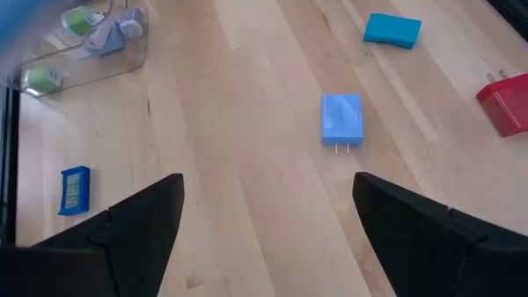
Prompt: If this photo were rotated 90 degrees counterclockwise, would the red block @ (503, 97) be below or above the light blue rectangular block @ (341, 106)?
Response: above

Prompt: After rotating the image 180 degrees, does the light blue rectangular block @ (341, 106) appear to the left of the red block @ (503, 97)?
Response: no

